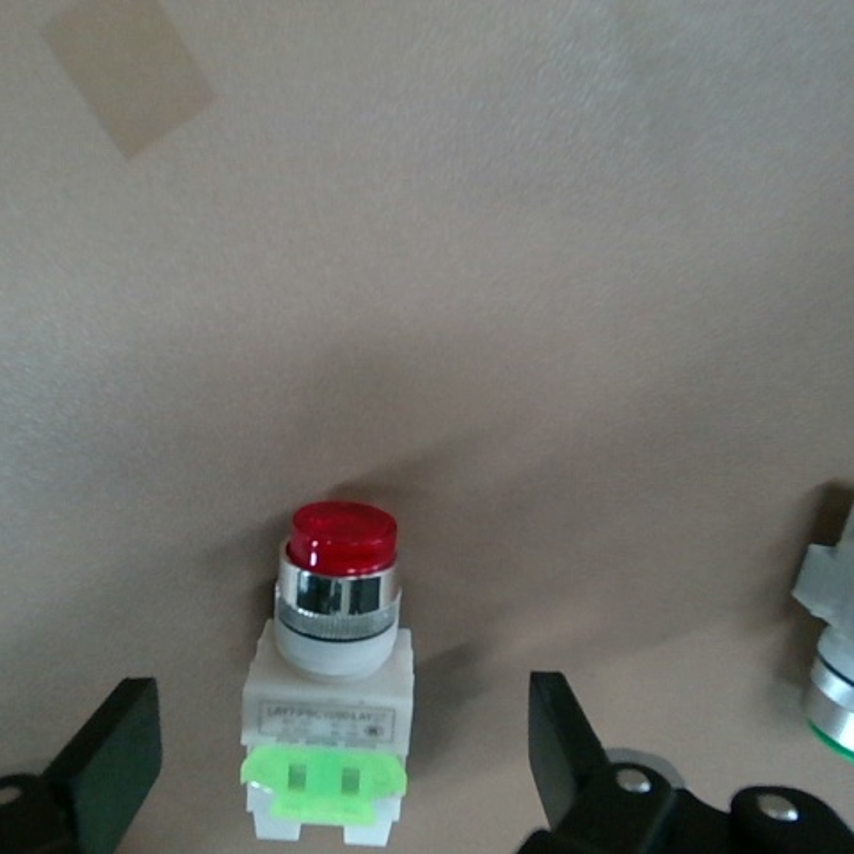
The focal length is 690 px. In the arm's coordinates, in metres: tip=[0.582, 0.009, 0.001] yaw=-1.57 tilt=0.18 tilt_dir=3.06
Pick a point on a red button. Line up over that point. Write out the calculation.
Red button: pixel (331, 687)
Going straight down, the gripper lands at: (346, 695)
Gap right in the picture ≈ -0.002 m
Gap up in the picture ≈ 0.010 m
Picture right, in the arm's axes = (cos(yaw), sin(yaw)) = (cos(-1.57), sin(-1.57)) = (0.001, -1.000)
Picture up, in the arm's axes = (-sin(yaw), cos(yaw)) = (1.000, 0.001)
Move = gap right × picture right + gap up × picture up = -0.002 × (0.001, -1.000) + 0.010 × (1.000, 0.001) = (0.010, 0.002) m
New position = tip + move = (0.582, 0.009) + (0.010, 0.002) = (0.592, 0.011) m
Distance to move = √(0.010² + 0.002²) = 0.010 m
Lined up before moving (within 0.02 m)? 0.010 < 0.02, so yes
